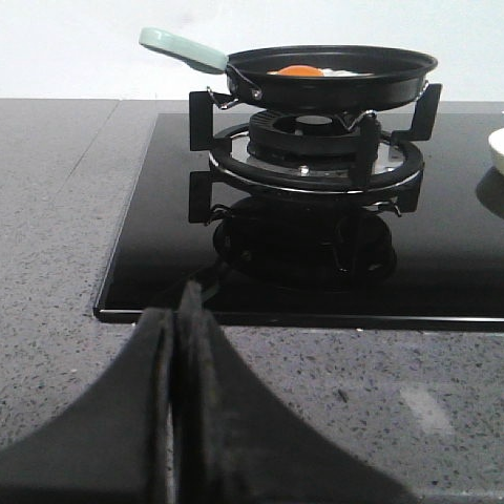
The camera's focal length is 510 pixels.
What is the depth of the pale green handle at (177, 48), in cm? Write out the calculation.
Actual size ≈ 6.2 cm
Endpoints: (140, 35), (226, 67)
Size in the image = √((226 - 140)² + (67 - 35)²) = 92 px
Distance = focal length · actual size / size in the image = 510 · 6.2 / 92 = 34.4 cm
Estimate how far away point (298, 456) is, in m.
0.06
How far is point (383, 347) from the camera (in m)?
0.23
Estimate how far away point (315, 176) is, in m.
0.39
